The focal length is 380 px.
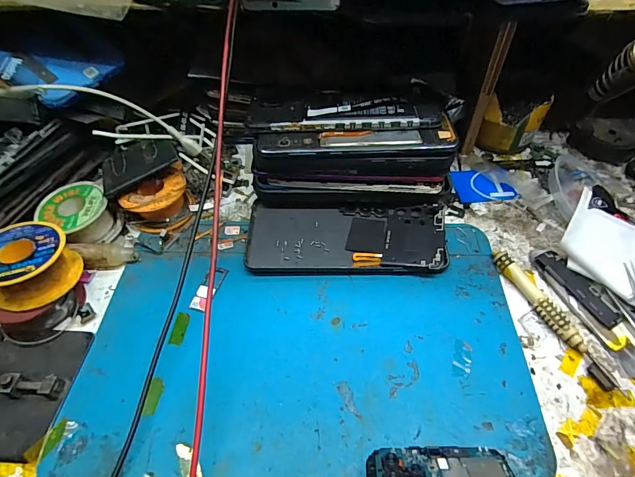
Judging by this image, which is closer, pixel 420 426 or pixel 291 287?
pixel 420 426

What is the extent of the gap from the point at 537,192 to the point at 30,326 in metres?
0.426

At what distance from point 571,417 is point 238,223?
0.286 metres

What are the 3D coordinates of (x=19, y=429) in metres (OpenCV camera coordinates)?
(-0.177, 0.114, 0.244)

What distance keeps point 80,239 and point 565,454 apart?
37.5 cm

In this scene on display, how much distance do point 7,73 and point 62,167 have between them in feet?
0.249

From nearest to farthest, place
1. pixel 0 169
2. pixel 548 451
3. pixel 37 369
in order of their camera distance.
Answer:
1. pixel 548 451
2. pixel 37 369
3. pixel 0 169

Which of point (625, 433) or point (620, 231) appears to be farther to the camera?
point (620, 231)

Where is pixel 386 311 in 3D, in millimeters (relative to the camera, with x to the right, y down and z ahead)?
(52, 54, 283)

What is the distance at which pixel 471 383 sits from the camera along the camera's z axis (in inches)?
9.67

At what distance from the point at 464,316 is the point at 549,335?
6.2 cm

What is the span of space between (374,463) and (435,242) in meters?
0.167

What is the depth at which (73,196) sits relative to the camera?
12.91 inches

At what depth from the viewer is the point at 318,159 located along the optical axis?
297 mm

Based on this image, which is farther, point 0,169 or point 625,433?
point 0,169

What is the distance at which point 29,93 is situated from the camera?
303mm

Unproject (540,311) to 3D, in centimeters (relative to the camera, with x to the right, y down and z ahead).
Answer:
(16.6, 5.4, 27.0)

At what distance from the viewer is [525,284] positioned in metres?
0.282

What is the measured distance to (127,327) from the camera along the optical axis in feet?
0.928

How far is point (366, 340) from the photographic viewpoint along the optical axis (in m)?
0.269

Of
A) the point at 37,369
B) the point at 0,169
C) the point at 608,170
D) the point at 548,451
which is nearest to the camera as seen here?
the point at 548,451

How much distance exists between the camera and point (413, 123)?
29.6 cm

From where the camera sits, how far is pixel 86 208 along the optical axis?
1.043ft
